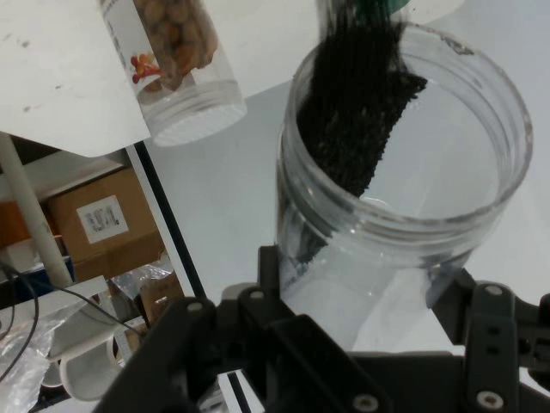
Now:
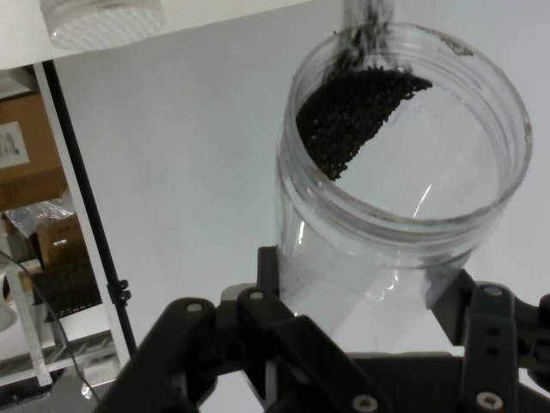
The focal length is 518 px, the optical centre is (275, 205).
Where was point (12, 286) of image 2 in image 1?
[120, 345]
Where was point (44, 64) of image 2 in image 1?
[135, 145]
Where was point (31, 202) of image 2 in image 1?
[133, 267]
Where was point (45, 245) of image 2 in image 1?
[148, 304]
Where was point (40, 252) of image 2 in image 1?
[144, 311]
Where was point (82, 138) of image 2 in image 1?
[174, 204]
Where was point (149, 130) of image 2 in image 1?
[233, 187]
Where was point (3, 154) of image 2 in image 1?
[104, 226]
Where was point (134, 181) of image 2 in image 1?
[224, 237]
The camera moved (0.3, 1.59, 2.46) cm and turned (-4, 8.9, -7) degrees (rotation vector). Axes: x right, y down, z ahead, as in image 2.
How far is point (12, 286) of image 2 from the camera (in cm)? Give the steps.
Match in image 1: (120, 345)
Lens distortion: small
With the camera's turn undone = (120, 345) rotated by (4, -8.9, 7) degrees = (16, 289)
Shift in x = 16 - 12 = 4 px, too small to triangulate
Depth by eye: about 227.2 cm
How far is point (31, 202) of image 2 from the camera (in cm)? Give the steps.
Match in image 1: (133, 267)
Lens distortion: small
With the camera's turn undone = (133, 267) rotated by (4, -8.9, 7) degrees = (38, 209)
Shift in x = 38 - 31 = 7 px, too small to triangulate
Depth by eye: about 123.4 cm
